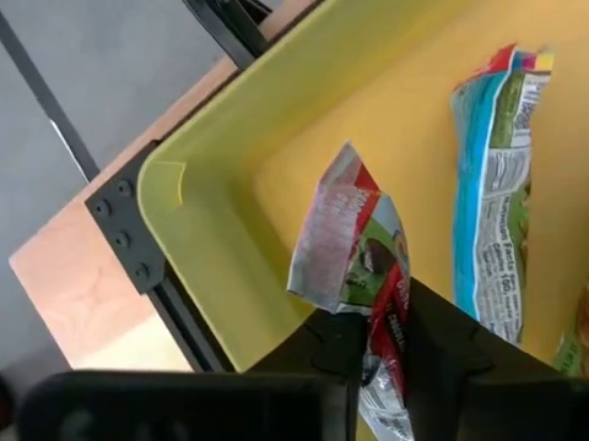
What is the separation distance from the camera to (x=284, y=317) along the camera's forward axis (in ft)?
0.612

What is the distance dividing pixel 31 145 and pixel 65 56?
0.336m

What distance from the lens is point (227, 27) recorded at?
152 mm

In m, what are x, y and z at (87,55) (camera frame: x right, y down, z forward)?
(-0.621, -0.499, 1.249)

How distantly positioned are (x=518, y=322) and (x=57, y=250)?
26.2 cm

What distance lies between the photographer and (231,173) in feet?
0.618

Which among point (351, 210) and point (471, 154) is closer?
point (351, 210)

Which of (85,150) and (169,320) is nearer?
(169,320)

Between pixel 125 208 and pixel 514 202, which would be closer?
pixel 514 202

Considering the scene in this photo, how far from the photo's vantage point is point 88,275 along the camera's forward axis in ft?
0.831

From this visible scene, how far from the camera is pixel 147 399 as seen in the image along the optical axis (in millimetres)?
36

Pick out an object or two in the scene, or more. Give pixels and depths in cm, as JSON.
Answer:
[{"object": "granola bar", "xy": [354, 251], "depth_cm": 8.2}]

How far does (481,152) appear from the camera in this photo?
133mm

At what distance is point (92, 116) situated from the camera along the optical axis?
1.282 metres

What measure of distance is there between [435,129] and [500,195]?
0.045 meters

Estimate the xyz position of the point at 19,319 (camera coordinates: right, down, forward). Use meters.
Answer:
(-1.049, 0.378, 1.588)

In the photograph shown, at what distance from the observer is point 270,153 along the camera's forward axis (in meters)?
0.196

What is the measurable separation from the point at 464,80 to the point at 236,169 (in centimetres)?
10.8
